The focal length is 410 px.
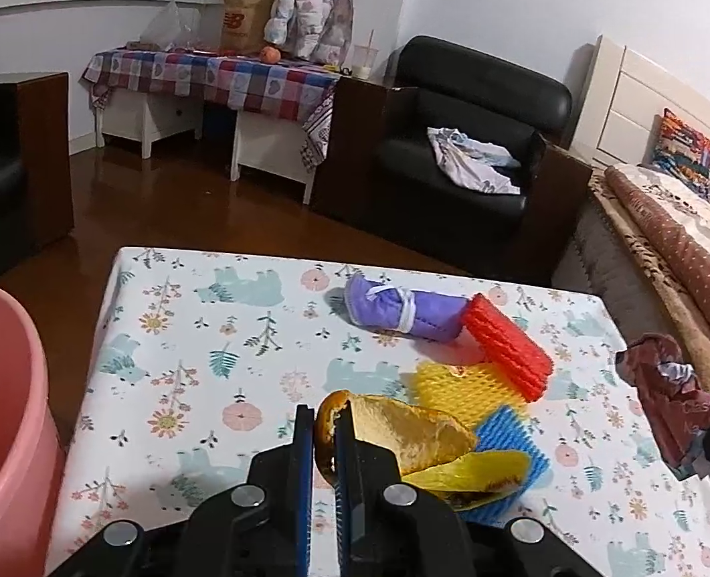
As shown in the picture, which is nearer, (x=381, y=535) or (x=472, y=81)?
(x=381, y=535)

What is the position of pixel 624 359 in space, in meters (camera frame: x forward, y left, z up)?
(0.168, -0.133, -0.032)

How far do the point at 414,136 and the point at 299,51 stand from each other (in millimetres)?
702

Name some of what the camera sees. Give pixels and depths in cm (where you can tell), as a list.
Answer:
- yellow foam net (454,387)
- wrapper (667,398): 14.4 cm
- yellow-brown peel (407,430): 13.9 cm
- purple cloth roll (402,314): 31.2 cm
- red foam net (507,346)
- flowered table (201,349): 25.8 cm

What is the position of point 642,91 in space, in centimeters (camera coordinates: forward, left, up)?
(136.5, -130.8, 89.7)

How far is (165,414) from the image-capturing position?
211mm

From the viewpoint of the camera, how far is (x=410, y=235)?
4.777 feet

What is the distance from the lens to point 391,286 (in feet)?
1.077

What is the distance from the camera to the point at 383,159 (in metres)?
1.350

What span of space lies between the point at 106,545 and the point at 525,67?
2.097m

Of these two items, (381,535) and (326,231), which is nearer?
(381,535)

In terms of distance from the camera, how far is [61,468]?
6.75 inches

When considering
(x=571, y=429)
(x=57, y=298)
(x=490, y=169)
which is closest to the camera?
(x=571, y=429)

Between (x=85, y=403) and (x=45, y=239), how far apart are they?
1130 mm

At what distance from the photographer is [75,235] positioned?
111.9 cm

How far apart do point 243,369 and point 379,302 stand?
0.115 metres

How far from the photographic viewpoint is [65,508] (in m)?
0.139

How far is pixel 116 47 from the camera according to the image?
1580mm
